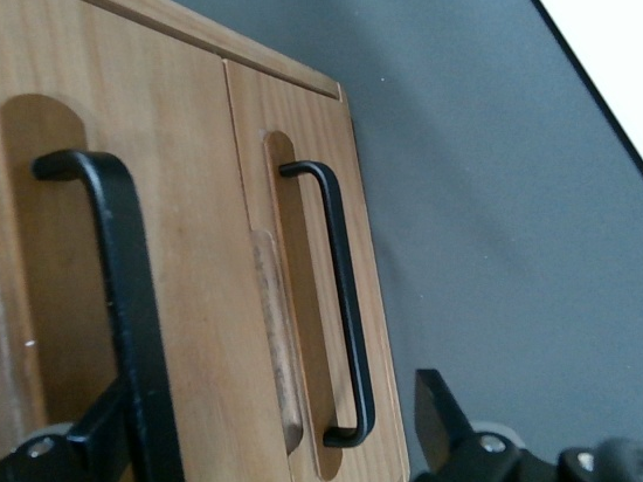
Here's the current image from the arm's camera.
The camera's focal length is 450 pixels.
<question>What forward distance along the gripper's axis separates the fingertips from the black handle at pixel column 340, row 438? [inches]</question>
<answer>~3.7 inches.</answer>
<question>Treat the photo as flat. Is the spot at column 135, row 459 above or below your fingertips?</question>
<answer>Below.</answer>
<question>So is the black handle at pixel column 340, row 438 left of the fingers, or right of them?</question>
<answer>Right.</answer>
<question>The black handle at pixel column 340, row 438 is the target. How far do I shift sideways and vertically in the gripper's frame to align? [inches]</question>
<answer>Right by 1.2 inches; down by 3.3 inches.</answer>
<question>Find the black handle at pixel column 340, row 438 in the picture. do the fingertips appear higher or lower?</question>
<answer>Higher.</answer>
